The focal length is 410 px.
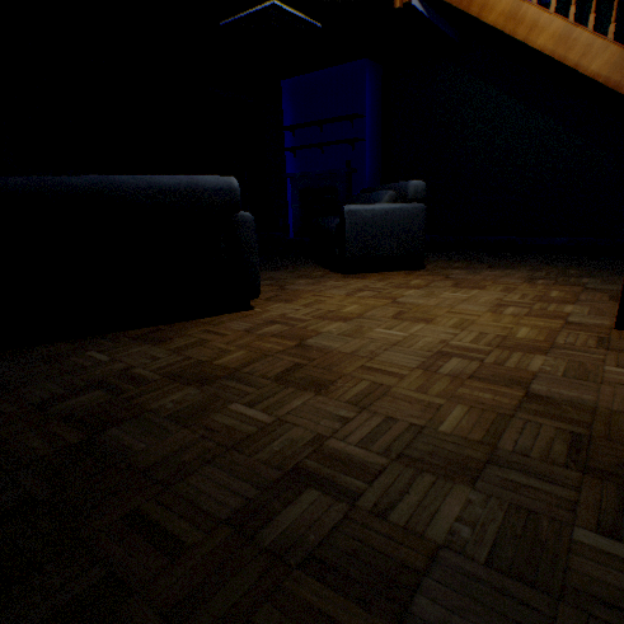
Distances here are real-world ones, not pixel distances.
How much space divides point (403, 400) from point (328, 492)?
2.11 ft

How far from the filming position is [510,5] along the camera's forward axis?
4766 millimetres

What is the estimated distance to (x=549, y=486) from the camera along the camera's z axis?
3.72 feet

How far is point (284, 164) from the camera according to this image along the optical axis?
9.89 m

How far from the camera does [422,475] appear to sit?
3.95 ft

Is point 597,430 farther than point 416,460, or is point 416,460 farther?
point 597,430

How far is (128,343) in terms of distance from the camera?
2575 millimetres

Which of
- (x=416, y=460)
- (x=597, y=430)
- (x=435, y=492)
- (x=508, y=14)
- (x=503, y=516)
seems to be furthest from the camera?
(x=508, y=14)

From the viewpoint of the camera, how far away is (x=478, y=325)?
264 cm

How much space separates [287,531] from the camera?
1012mm

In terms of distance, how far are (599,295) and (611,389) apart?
199 centimetres

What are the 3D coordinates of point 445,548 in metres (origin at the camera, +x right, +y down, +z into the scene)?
(0.32, 0.57, 0.94)

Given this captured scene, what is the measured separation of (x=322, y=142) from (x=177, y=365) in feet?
22.6

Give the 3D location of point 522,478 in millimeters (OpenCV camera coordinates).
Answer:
(628, 498, 1173)

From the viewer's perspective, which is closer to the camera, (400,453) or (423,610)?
(423,610)

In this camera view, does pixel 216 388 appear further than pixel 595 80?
No

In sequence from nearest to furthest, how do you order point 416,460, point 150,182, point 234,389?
point 416,460 < point 234,389 < point 150,182

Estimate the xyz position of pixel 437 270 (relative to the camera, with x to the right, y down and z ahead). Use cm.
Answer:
(148, -48, 482)

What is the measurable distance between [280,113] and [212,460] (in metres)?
9.71

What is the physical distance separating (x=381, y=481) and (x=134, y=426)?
3.22 ft

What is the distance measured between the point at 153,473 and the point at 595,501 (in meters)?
1.30

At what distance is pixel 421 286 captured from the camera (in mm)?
3936

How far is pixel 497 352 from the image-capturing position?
217 cm
